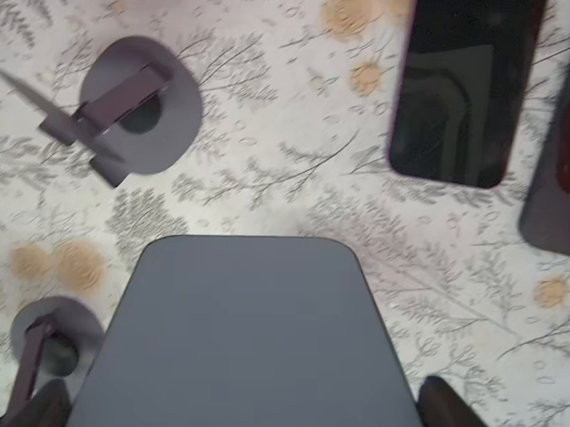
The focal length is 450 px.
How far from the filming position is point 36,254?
33.4cm

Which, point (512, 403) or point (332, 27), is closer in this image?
point (332, 27)

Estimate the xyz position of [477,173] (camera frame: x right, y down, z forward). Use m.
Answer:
(0.116, -0.025, 0.288)

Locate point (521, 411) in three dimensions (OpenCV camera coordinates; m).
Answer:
(0.157, 0.121, 0.342)

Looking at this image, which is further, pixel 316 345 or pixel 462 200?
pixel 462 200

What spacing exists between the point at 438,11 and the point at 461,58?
29 millimetres

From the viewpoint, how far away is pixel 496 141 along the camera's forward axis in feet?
0.925

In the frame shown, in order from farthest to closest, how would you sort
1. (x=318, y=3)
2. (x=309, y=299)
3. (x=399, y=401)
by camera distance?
(x=318, y=3) > (x=309, y=299) > (x=399, y=401)

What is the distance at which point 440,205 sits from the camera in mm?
303

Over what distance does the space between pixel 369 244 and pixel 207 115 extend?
0.135 meters

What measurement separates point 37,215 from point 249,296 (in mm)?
274

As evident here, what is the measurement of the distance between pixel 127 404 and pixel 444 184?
25.6cm

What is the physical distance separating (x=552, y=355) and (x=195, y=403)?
1.025ft

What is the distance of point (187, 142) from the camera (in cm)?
30.0

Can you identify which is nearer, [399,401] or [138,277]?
[399,401]

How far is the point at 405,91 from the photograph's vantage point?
0.275 metres

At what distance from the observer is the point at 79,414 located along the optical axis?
0.081m

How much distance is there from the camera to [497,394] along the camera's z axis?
339mm

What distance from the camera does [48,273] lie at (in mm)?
338

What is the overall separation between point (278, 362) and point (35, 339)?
30.7 cm

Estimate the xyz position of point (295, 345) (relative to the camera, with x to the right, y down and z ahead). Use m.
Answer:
(0.002, 0.025, 0.101)

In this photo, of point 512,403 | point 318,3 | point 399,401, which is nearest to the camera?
point 399,401

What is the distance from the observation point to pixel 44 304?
346 millimetres
